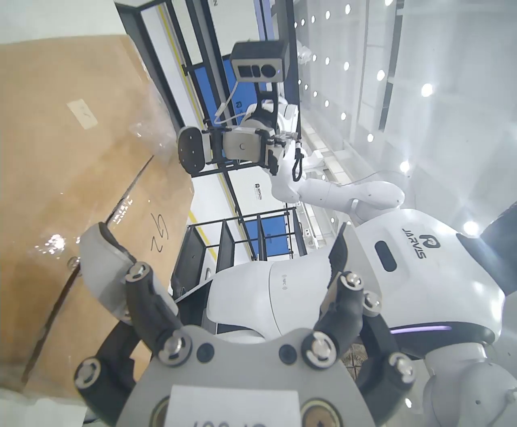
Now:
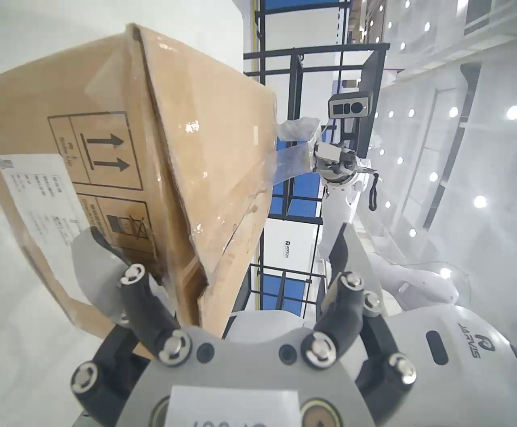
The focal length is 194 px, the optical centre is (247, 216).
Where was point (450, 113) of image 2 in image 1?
[386, 2]
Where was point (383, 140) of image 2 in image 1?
[325, 46]
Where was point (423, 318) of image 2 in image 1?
[371, 231]
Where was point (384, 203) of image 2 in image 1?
[340, 115]
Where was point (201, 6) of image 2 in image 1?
out of view
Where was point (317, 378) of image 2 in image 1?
on the gripper
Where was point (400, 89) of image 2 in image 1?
out of view
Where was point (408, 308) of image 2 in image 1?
[361, 221]
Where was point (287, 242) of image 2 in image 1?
[257, 185]
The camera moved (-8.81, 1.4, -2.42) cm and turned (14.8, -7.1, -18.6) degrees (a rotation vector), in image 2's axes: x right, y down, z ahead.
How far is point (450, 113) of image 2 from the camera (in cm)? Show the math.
Match in image 1: (386, 2)
Lens distortion: too large to triangulate
Estimated depth ≈ 366.3 cm
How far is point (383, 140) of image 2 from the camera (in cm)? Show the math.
Match in image 1: (325, 46)
Lens distortion: too large to triangulate
Estimated depth ≈ 543.5 cm
